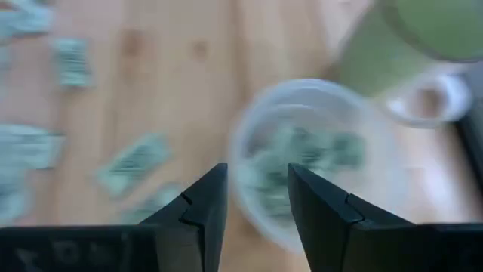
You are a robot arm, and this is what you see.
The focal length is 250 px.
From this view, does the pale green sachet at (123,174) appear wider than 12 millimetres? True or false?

true

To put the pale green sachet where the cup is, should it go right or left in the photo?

right

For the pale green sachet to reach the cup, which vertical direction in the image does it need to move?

up

